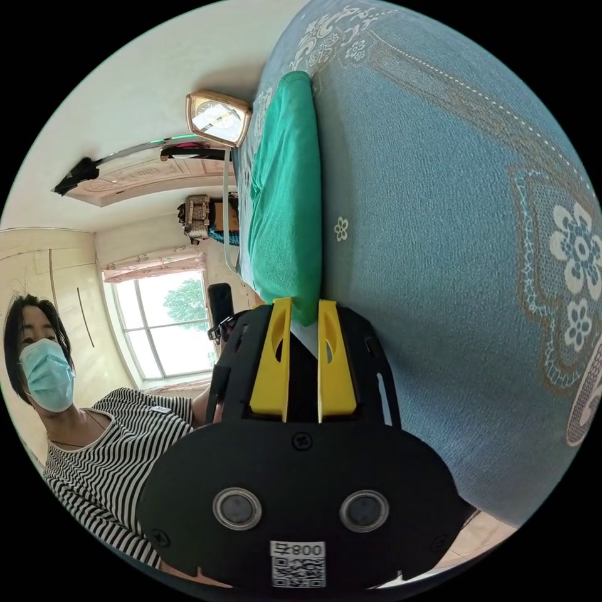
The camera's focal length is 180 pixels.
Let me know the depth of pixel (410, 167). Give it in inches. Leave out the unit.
2.7
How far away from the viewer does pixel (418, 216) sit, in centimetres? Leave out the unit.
7.3
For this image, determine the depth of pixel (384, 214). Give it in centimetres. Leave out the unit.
9.4
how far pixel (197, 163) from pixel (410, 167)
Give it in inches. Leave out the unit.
80.9
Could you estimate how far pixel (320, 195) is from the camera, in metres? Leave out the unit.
0.148
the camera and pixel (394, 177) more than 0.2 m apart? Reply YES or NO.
NO.
